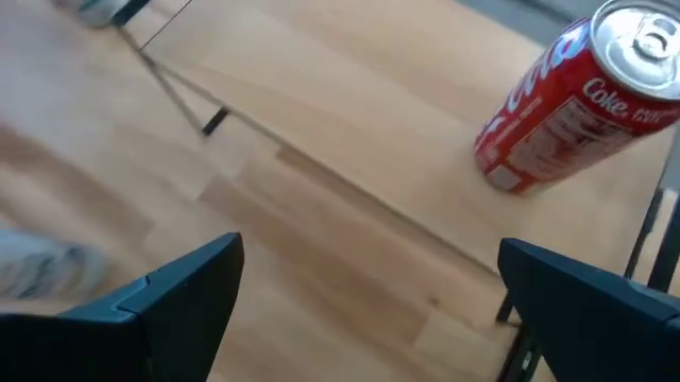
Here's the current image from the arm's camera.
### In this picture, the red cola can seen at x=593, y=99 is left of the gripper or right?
right

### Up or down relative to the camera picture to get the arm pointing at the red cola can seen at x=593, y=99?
up

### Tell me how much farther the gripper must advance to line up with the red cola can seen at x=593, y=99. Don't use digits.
six centimetres

